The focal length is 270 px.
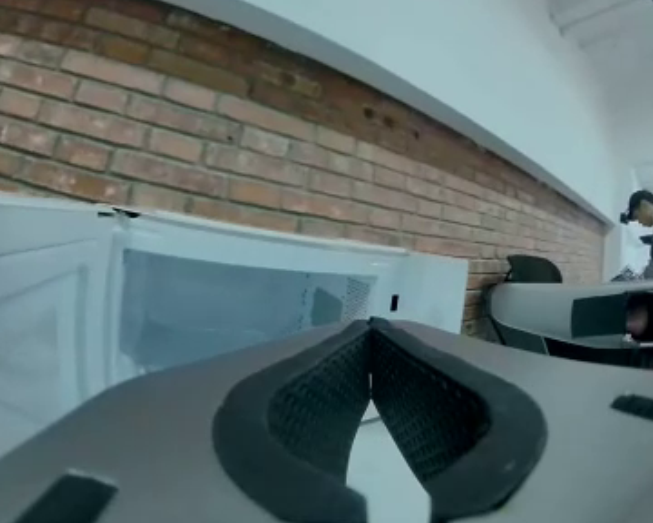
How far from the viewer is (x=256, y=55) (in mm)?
525

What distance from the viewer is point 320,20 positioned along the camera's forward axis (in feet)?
1.429

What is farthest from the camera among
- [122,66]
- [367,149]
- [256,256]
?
[367,149]

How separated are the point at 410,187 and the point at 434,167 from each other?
0.133 metres

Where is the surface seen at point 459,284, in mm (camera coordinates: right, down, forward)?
(190, 40, 377)

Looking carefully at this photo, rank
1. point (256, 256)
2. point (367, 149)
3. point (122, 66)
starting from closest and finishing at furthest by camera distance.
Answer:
point (256, 256)
point (122, 66)
point (367, 149)

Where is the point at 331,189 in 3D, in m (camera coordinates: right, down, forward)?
(0.010, -0.179, 0.674)

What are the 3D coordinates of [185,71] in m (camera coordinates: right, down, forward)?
(-0.324, -0.390, 0.474)

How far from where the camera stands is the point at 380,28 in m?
0.492

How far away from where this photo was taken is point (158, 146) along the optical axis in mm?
492

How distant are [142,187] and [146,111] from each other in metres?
0.159

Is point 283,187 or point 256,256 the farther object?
point 283,187

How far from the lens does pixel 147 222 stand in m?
0.240

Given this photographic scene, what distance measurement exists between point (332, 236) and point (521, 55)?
1.143 metres

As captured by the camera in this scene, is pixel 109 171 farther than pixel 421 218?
No

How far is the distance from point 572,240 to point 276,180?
2.129 m

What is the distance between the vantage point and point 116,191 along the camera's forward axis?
47.9cm

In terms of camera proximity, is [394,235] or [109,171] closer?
[109,171]

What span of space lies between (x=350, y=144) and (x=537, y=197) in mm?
1219

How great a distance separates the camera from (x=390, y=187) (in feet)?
2.480

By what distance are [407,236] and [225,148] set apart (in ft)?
1.853

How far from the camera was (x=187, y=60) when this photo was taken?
0.468 metres

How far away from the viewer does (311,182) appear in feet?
2.126
